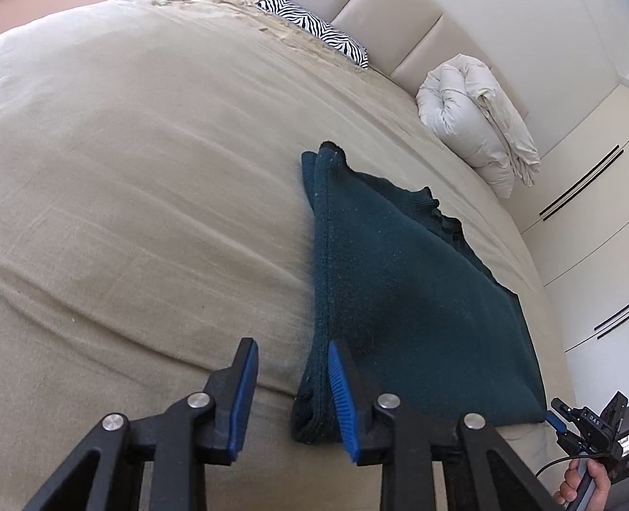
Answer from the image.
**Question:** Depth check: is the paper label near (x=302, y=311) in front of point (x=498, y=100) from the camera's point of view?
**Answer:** I can't answer that: there isn't a paper label in the photo.

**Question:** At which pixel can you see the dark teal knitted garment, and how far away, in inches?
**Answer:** (x=410, y=301), 9.1 inches

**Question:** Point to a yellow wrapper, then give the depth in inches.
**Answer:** No yellow wrapper in view, so I can't say.

